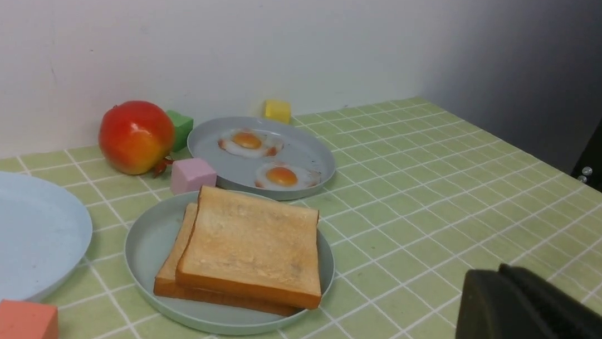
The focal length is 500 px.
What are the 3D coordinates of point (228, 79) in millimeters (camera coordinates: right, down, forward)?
(-98, -121, 681)

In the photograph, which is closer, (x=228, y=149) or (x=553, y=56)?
(x=228, y=149)

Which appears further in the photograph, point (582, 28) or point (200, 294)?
point (582, 28)

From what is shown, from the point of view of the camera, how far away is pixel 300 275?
16.31 inches

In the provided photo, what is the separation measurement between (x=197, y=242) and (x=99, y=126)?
0.26 metres

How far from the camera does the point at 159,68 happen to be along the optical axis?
61.0cm

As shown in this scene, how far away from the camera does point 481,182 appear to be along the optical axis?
2.403 feet

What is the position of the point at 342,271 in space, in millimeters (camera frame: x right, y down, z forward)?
(43, 105, 516)

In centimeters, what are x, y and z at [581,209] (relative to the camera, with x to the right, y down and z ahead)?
(39.7, 5.7, 71.3)

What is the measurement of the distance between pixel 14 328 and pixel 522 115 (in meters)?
1.30

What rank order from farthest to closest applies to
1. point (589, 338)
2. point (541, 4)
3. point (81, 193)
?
point (541, 4) → point (81, 193) → point (589, 338)

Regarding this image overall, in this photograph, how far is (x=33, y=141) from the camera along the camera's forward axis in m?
0.56

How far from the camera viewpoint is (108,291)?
0.41 meters

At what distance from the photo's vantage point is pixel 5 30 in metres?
0.49

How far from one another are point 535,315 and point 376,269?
0.44 metres

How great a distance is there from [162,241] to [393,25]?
55.0 centimetres

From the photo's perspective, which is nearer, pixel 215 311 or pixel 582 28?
pixel 215 311

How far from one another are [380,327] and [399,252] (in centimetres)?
11.9

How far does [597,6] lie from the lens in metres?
1.29

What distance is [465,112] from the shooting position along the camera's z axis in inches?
44.86

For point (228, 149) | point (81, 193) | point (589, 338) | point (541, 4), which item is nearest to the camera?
point (589, 338)

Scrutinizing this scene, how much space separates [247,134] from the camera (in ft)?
2.24

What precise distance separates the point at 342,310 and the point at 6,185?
0.34 meters
